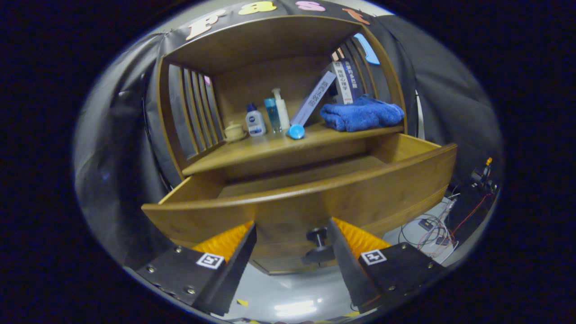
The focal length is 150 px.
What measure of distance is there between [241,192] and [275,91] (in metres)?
0.438

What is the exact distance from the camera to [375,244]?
8.1 centimetres

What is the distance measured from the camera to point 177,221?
0.142 meters

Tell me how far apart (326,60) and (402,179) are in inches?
27.13

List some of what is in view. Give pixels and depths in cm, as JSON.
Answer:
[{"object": "pulled-out drawer", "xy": [306, 197], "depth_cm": 12.9}]

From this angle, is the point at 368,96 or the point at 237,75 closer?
the point at 368,96

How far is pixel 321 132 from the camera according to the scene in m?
0.349

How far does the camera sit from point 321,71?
501 mm

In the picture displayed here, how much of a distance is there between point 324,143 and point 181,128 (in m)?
0.678

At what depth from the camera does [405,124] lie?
259 mm

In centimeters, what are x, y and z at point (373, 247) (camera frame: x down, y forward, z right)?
(6.5, 7.8, 5.8)

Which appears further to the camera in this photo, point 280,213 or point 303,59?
point 303,59

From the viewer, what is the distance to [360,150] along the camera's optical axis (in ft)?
1.534

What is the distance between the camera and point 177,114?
1.645ft

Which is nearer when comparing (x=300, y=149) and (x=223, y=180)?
(x=300, y=149)

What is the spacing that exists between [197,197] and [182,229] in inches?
5.96

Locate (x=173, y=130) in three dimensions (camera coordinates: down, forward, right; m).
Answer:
(-0.100, 0.252, -0.277)

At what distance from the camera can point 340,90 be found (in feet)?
1.324
